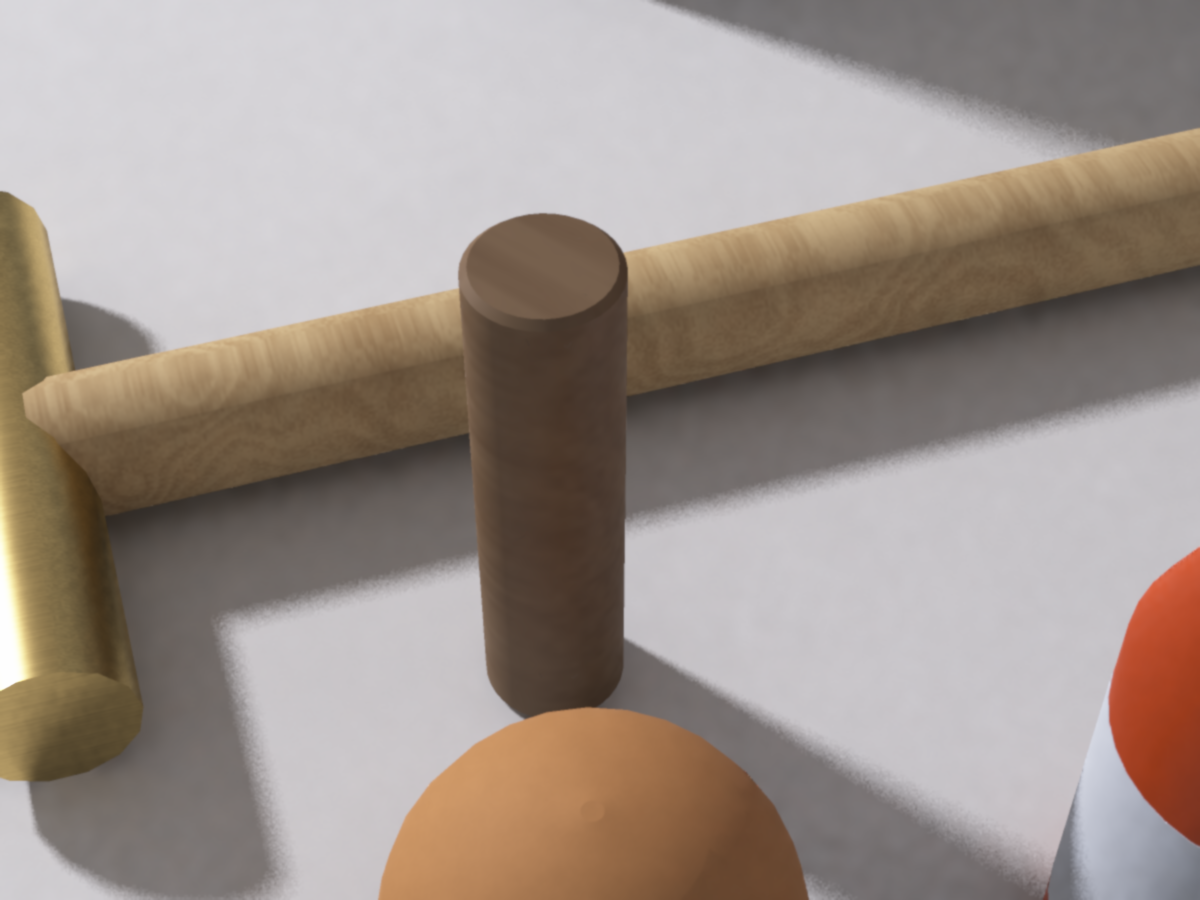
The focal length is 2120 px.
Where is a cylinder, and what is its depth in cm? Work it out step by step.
Pixel: (548, 455)
Endpoints: (472, 465), (625, 465)
Span in the image = 625 − 472 = 153 px
Physical span ≈ 2.1 cm
Depth = focal length × physical span / span in the image = 2120 × 2.1 / 153 = 29.1 cm
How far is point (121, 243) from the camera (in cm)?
40.4
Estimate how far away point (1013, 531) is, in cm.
35.7
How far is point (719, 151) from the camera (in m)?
0.422
